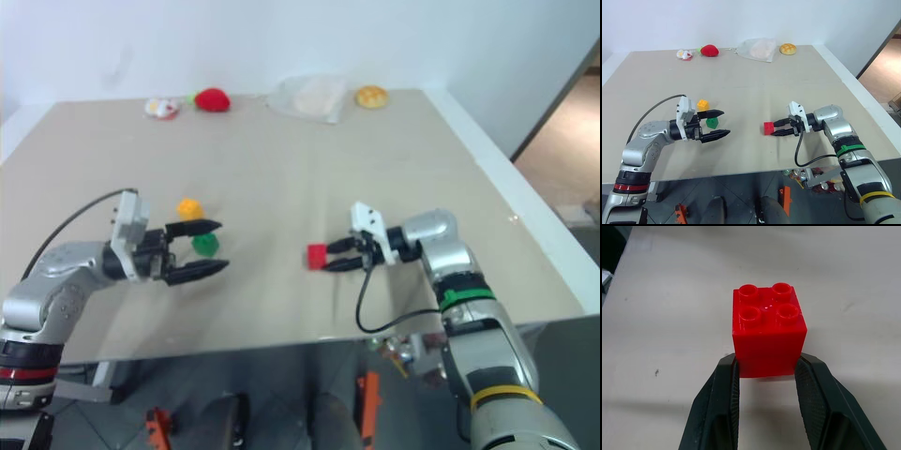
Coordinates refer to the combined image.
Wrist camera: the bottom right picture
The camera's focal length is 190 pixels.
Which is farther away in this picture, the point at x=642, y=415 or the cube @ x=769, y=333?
point at x=642, y=415

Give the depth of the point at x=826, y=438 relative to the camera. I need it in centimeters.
6.3

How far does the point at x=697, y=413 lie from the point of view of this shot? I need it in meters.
0.061

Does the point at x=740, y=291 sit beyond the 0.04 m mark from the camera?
Yes

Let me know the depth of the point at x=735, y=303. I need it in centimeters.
8.7

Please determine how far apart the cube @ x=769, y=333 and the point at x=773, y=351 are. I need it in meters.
0.011

